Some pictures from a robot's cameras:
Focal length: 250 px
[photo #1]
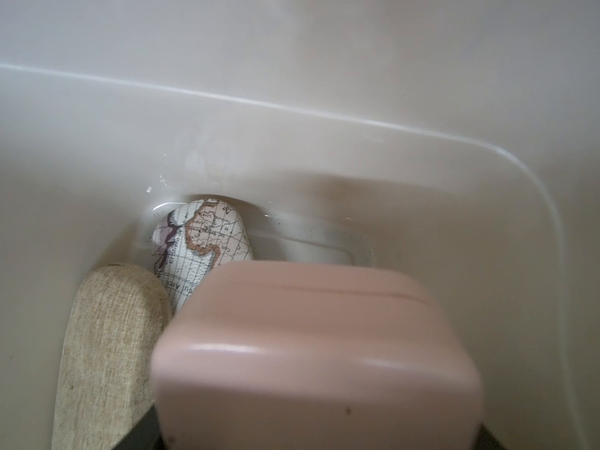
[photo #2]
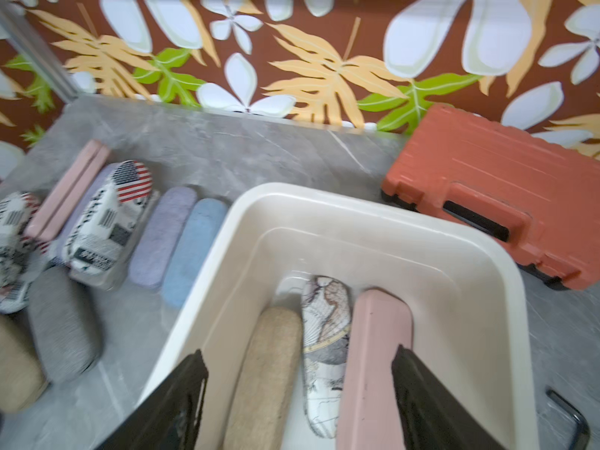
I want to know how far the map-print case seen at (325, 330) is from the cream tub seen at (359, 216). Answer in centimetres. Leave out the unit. 14.9
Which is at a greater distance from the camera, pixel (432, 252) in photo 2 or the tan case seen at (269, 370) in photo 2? tan case seen at (269, 370) in photo 2
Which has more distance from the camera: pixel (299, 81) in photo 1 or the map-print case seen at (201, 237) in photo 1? map-print case seen at (201, 237) in photo 1
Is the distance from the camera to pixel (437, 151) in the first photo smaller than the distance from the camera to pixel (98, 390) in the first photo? yes
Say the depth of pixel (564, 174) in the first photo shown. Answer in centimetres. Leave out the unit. 6.7
